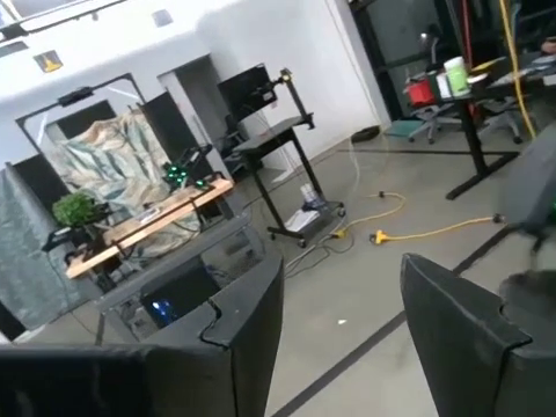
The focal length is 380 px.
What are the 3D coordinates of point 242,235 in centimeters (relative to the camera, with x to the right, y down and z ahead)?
(-32.5, 25.9, 359.8)

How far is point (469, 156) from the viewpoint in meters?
3.442

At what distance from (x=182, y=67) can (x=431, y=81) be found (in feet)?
10.640

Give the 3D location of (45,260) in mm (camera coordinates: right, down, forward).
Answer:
(-2734, 611, 4625)

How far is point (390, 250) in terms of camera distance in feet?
8.768

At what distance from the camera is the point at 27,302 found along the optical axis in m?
4.545

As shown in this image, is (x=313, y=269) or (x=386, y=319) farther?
(x=313, y=269)

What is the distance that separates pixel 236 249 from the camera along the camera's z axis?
3.621 meters

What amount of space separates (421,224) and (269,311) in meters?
2.937

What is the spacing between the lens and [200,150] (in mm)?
3467

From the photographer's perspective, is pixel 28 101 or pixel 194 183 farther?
pixel 28 101

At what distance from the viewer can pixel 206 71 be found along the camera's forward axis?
4.817 m

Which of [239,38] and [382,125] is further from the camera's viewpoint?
[382,125]

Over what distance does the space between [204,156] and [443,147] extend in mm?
2554

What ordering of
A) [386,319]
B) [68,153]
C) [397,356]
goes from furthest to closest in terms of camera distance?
[68,153], [386,319], [397,356]

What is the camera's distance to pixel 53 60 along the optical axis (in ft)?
13.833

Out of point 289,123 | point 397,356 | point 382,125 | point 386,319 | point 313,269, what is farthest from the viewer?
point 382,125

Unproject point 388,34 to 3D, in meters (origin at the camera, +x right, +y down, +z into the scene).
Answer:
(1.420, -2.230, 4.685)

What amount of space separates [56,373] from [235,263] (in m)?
3.481

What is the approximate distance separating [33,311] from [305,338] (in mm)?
3830

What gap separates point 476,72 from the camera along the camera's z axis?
232.8 centimetres

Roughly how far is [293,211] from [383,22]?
2788 millimetres

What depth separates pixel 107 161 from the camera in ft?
12.065
